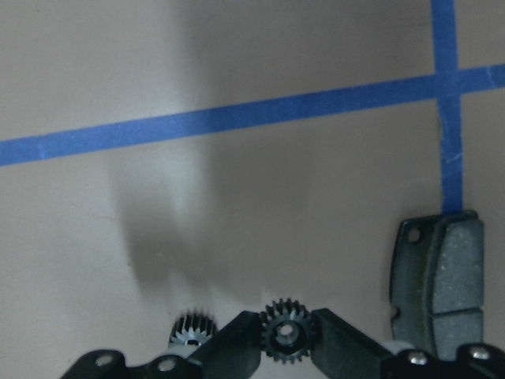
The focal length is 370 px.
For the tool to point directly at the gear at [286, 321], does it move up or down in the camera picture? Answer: Up.
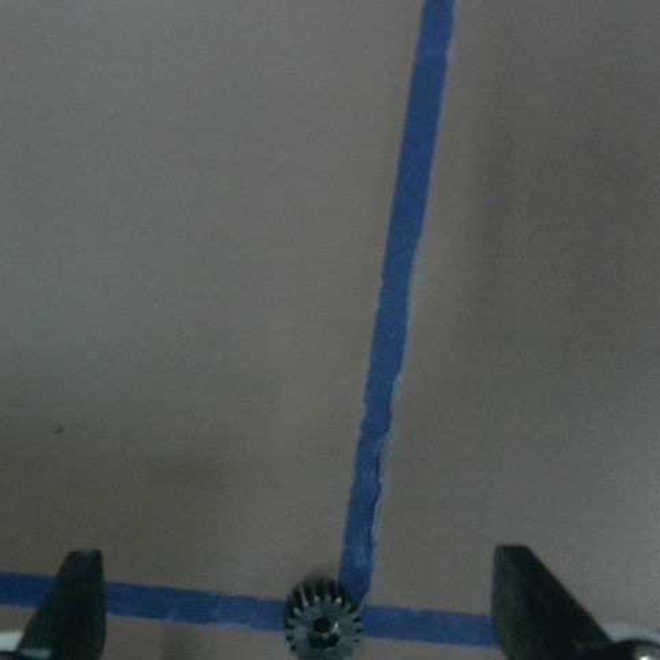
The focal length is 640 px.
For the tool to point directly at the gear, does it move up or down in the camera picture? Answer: Down.
